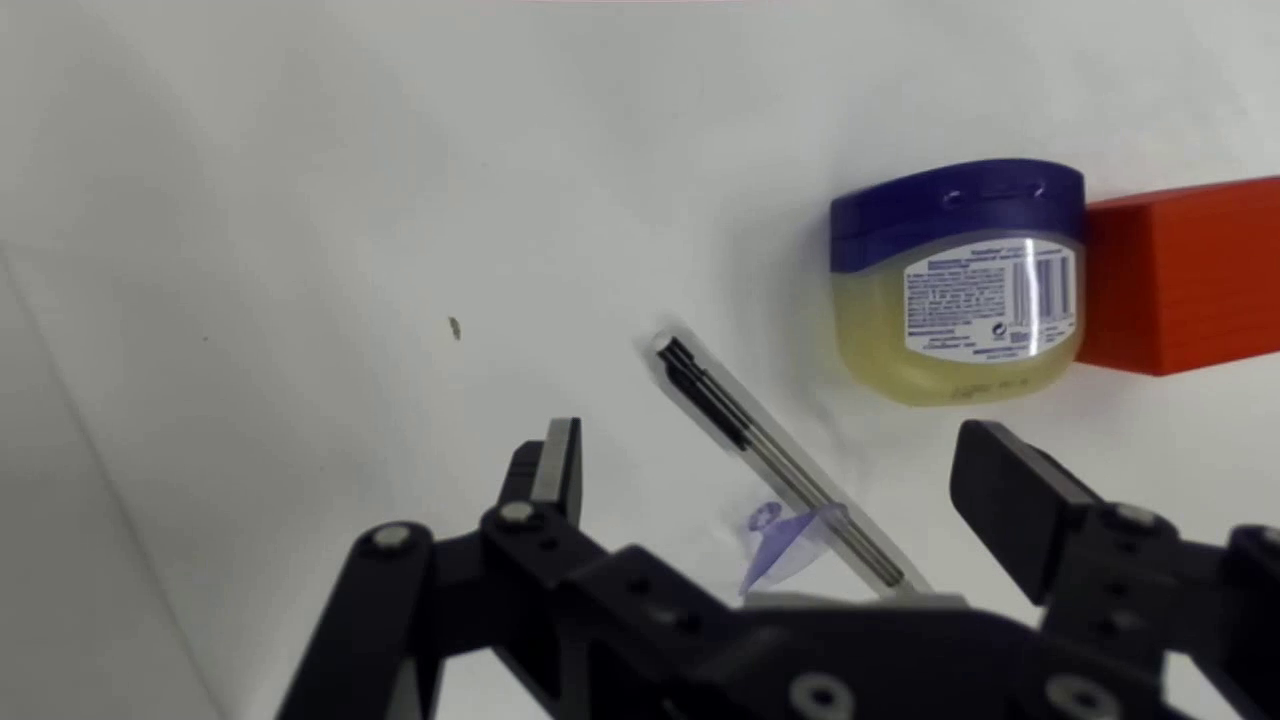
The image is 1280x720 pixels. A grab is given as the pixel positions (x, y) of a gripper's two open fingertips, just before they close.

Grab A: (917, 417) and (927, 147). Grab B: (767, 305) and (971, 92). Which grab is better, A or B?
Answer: A

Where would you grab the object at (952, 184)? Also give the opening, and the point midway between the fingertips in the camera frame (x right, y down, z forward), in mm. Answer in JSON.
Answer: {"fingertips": [[926, 415], [957, 151]], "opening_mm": 84, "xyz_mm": [100, -23, 218]}

